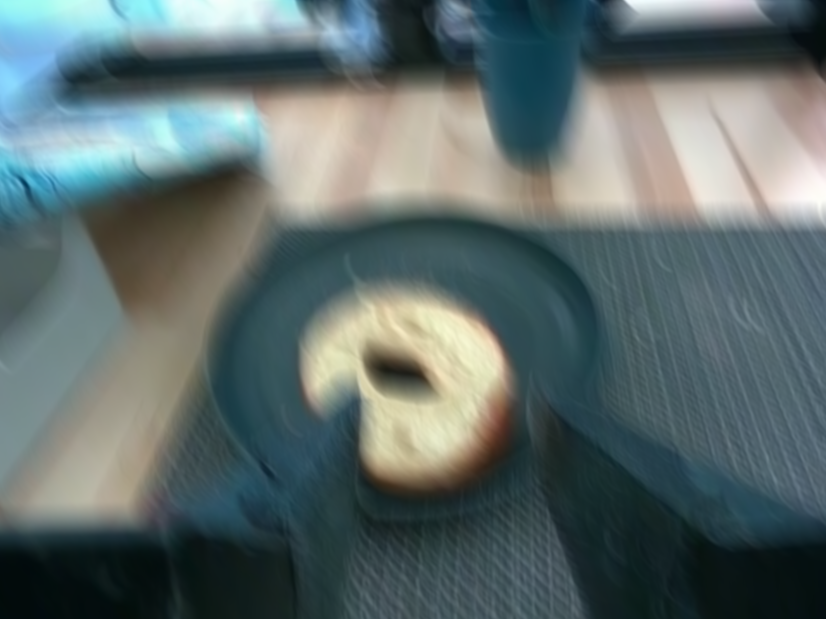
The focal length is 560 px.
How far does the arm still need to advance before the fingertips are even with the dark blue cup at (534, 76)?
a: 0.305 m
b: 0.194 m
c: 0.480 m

a

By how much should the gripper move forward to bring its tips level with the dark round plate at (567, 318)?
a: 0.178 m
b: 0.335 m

a

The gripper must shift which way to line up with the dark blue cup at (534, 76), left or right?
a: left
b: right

b

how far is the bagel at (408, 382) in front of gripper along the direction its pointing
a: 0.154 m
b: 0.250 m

a

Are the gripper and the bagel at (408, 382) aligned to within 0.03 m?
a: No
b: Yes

a

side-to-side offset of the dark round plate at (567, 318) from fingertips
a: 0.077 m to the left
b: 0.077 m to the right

b

